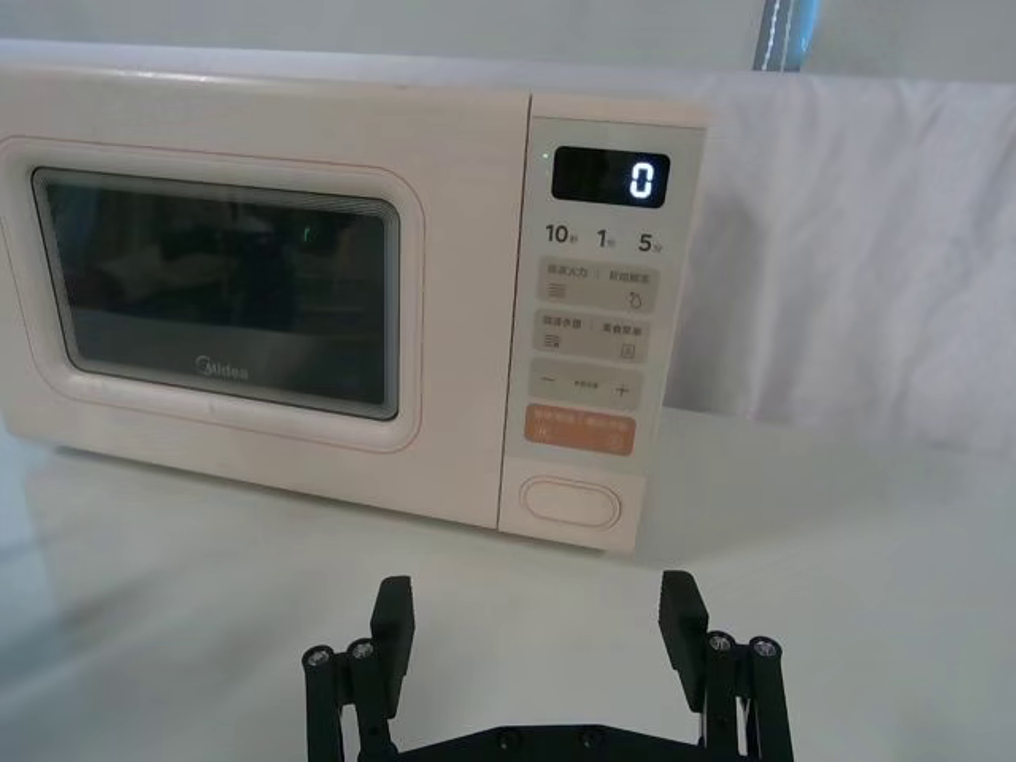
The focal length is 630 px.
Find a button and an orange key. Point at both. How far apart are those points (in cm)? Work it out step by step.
Button: pixel (570, 502), depth ≈ 35.4 cm
Orange key: pixel (580, 431), depth ≈ 33.6 cm
Offset across the image ≈ 4.2 cm
Depth offset = 35.4 - 33.6 = 1.8 cm
Total distance = sqrt(offset across the image^2 + depth offset^2) = sqrt(4.2^2 + 1.8^2) = 4.6 cm
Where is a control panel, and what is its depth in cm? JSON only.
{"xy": [596, 318], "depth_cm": 31.2}
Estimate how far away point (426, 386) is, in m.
0.348
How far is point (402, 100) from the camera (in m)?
0.294
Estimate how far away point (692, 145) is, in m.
0.276
